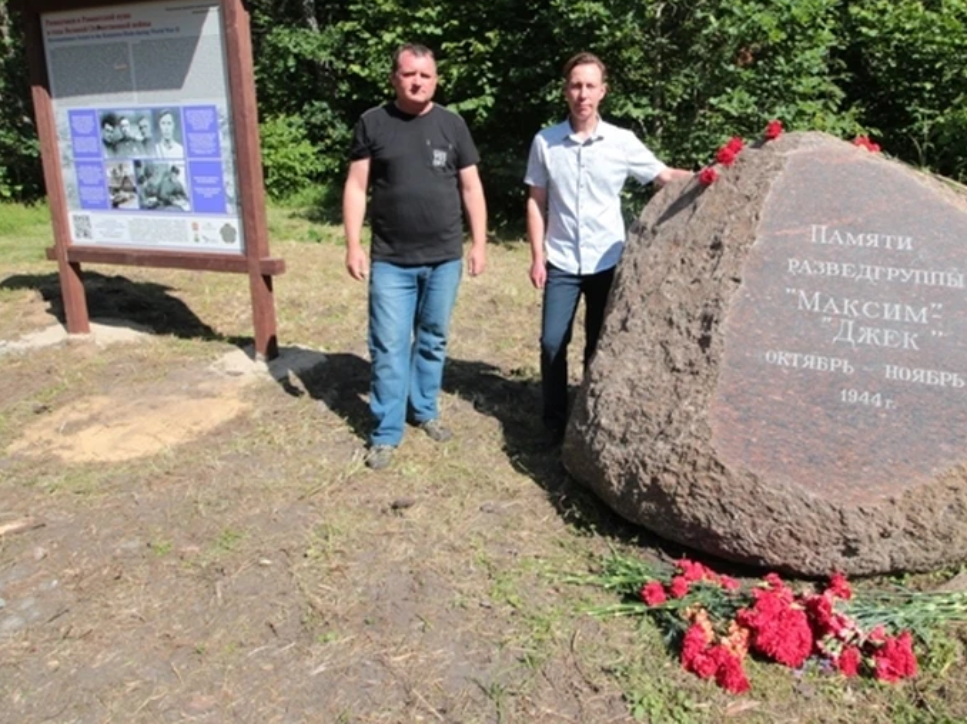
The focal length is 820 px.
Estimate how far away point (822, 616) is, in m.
2.50
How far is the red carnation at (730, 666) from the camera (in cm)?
235.9
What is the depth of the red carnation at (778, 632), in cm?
244.9
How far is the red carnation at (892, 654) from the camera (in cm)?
239.6
